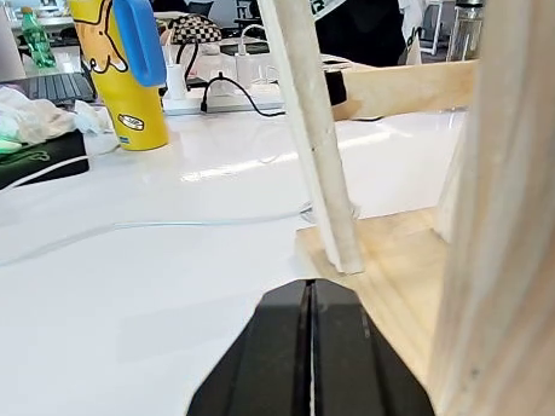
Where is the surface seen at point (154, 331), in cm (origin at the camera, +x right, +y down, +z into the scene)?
(-8.1, 8.2, 23.9)

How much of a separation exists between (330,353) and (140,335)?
8.19 inches

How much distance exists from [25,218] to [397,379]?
1.414ft

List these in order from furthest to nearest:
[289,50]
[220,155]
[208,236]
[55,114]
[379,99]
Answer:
[55,114], [220,155], [208,236], [379,99], [289,50]

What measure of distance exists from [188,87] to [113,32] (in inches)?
11.67

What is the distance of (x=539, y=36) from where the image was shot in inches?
1.62

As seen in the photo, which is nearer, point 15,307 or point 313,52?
point 313,52

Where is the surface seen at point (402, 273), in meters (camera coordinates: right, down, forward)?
(0.083, 0.043, 0.234)

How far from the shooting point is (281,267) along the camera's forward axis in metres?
0.29

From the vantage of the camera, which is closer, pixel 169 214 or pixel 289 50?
pixel 289 50

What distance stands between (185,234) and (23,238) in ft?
0.49

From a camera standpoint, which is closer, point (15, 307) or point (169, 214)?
point (15, 307)

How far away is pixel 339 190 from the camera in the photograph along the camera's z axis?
209 mm

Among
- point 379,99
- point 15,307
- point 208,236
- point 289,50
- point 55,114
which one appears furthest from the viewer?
point 55,114

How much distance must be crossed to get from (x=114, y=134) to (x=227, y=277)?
1.415 feet

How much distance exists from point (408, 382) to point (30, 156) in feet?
2.02

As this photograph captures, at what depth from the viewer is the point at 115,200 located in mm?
419

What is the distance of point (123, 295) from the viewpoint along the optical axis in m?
0.27

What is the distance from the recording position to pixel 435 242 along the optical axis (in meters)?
0.26

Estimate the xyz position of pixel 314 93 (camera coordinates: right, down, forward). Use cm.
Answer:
(1.8, -5.3, 18.4)

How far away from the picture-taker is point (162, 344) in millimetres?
229

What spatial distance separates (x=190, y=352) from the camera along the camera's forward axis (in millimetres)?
221

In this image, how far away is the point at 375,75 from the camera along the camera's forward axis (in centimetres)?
20.9
